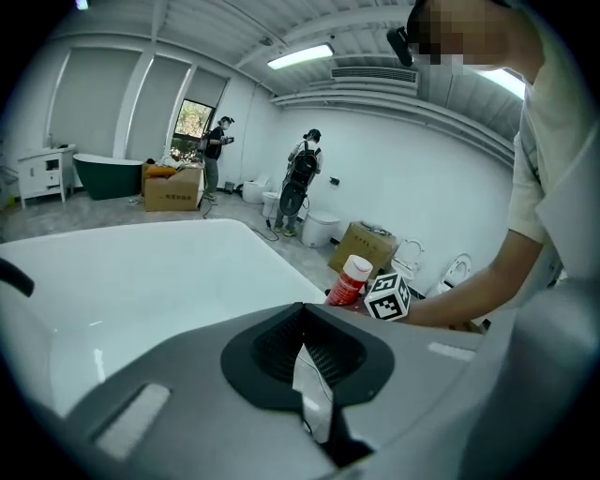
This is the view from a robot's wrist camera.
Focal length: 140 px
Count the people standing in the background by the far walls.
Two people are standing in the background.

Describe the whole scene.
A white-walled room holds several bathroom fixtures, including a large white tub in front, a dark green tub by the windows and toilets along the wall. Cardboard boxes sit on the grey floor and two people stand further back. Close to the camera, a person leans in from the right near a red bottle with a white cap and a cube with black-and-white markers.

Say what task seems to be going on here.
Someone seems to be handling a red bottle with a white cap beside a white bathtub, perhaps to clean it.

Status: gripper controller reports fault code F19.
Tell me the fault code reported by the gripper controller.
Fault code F19.

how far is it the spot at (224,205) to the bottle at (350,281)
251 centimeters

